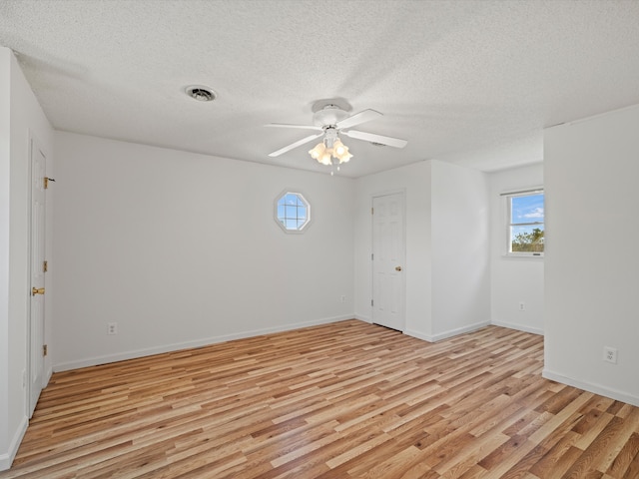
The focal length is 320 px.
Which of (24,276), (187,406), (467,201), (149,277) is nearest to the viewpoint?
(24,276)

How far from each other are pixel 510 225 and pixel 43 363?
5.92 metres

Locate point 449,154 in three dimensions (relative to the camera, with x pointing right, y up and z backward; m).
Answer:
(1.63, 1.07, -3.95)

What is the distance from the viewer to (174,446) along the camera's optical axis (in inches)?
79.9

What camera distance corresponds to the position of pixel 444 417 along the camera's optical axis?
2367mm

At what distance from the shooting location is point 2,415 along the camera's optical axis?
179 centimetres

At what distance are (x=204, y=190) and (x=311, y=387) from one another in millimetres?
2690

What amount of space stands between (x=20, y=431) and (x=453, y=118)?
397 centimetres

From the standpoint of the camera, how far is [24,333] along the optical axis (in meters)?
2.15

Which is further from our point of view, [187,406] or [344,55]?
[187,406]

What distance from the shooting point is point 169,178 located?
380 centimetres

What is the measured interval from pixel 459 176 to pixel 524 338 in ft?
7.89

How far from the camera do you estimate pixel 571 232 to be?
9.48ft

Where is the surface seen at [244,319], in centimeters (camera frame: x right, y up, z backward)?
(-103, -110, -432)

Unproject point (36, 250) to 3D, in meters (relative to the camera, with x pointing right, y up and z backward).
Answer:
(-2.24, -0.09, -2.49)

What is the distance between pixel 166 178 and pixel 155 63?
2.02 metres

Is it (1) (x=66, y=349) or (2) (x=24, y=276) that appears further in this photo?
(1) (x=66, y=349)

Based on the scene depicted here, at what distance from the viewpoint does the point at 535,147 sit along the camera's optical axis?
3639mm

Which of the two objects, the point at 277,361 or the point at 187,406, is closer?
the point at 187,406

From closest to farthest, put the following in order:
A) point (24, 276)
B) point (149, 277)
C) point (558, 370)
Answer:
point (24, 276) → point (558, 370) → point (149, 277)

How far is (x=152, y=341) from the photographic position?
145 inches

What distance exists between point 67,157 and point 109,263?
3.85 ft

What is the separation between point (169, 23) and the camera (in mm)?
1610
